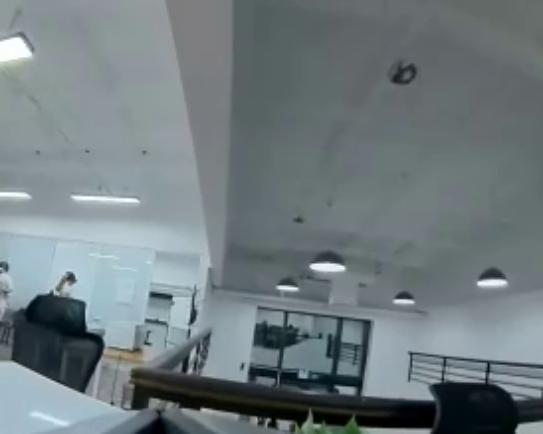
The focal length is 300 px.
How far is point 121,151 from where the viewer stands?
418.5cm

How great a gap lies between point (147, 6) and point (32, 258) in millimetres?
4920

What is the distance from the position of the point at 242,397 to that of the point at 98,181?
18.122 ft

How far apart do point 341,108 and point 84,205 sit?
15.592 feet

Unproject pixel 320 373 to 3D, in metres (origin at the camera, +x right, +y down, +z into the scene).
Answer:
(1.228, 3.347, 6.275)

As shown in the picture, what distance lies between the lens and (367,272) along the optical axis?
21.713 feet

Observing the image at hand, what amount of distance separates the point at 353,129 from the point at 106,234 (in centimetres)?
438.3

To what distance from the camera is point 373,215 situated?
5.178m

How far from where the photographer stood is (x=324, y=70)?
2.720 meters

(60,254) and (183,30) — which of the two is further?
(60,254)

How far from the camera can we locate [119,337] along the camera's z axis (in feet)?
7.261

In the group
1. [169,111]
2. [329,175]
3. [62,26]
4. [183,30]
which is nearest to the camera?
[183,30]

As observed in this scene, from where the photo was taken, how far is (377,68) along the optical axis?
2700 mm

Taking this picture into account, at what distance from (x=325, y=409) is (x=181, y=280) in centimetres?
490.7

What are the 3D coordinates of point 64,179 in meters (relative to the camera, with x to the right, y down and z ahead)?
(-3.862, -0.859, 4.813)

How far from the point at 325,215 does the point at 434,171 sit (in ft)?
6.211

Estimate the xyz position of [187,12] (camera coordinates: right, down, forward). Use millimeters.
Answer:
(-227, -682, 889)

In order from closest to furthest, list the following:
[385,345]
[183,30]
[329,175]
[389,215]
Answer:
[183,30]
[329,175]
[389,215]
[385,345]

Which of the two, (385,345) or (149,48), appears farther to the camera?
(385,345)

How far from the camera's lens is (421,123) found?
3254 mm

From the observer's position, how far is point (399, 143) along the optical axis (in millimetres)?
3579

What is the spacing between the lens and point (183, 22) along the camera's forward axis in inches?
36.31
